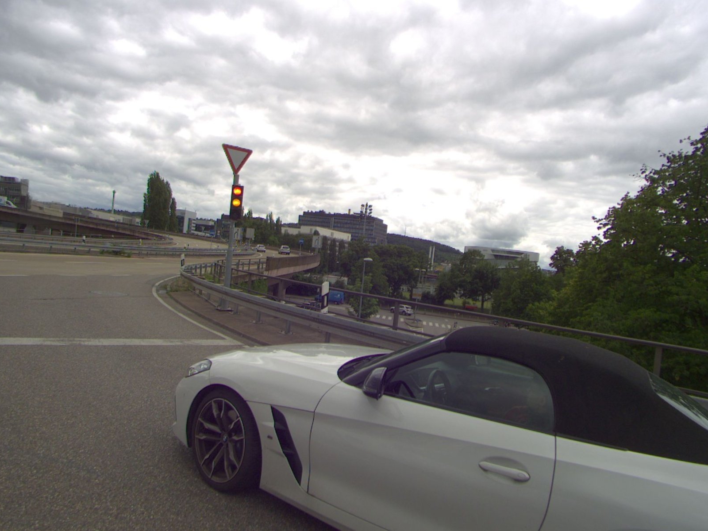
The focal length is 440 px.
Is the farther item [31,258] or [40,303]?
[31,258]

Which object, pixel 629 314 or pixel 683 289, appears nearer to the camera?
pixel 683 289

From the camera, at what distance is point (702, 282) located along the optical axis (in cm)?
1431

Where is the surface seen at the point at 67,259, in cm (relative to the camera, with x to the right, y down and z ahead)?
(-1725, -35, 2617)

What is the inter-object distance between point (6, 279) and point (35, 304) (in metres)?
5.38

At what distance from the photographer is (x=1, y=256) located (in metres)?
22.2

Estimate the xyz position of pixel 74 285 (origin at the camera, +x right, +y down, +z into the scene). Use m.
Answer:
(-9.12, 0.62, 14.15)

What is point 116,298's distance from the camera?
12.2m

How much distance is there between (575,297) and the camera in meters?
22.5

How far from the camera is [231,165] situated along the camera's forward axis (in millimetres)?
11866

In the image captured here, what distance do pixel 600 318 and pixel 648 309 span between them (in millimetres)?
2410

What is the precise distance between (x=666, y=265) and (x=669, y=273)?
1220 millimetres

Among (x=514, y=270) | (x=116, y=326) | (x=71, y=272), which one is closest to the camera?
(x=116, y=326)

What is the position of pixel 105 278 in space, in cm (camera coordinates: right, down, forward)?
(-1019, 52, 1784)

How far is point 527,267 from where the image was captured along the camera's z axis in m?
62.0

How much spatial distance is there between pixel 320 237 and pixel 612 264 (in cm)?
4693

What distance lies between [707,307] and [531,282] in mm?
41176

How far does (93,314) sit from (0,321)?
1.90 meters

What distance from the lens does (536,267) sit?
52.9 m

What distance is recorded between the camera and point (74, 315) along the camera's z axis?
874 cm

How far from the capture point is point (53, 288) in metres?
12.4

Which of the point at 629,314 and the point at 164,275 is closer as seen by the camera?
the point at 629,314

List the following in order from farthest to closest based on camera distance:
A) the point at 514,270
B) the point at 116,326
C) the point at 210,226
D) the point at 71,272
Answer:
1. the point at 514,270
2. the point at 210,226
3. the point at 71,272
4. the point at 116,326
